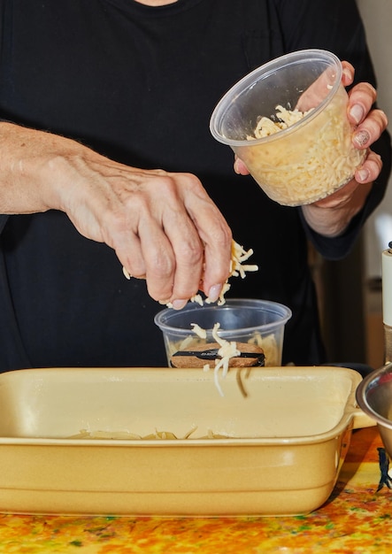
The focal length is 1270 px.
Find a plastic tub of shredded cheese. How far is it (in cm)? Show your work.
Location: (291, 127)
Endpoints: (270, 62), (316, 200)
Apparent span = sqrt((316 - 270)**2 + (200 - 62)**2) = 145 px
Real span ~ 11.3 cm
Depth = focal length * real span / apparent span = 1270 * 11.3 / 145 = 99.0 cm
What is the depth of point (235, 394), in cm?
100.3
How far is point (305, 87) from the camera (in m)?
1.065
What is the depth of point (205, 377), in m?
1.007
